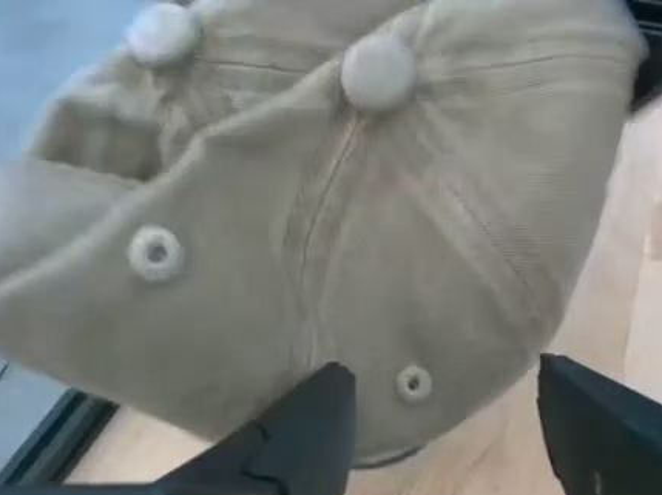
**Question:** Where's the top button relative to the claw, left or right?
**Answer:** Left.

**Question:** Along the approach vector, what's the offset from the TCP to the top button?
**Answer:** 17 millimeters.

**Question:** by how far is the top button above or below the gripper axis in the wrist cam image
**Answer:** 62 millimeters up.

